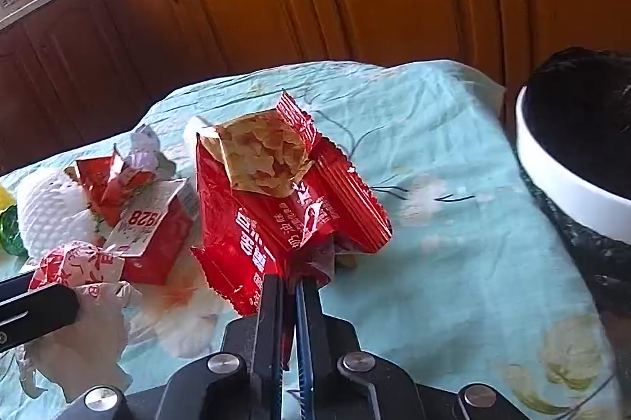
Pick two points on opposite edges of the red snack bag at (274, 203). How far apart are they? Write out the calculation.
True span ≈ 6.1 cm
Edge pixels: (202, 241), (350, 164)
Span in the image = √((350 - 202)² + (241 - 164)²) = 167 px
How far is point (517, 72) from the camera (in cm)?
74.9
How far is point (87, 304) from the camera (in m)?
0.148
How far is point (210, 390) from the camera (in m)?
0.070
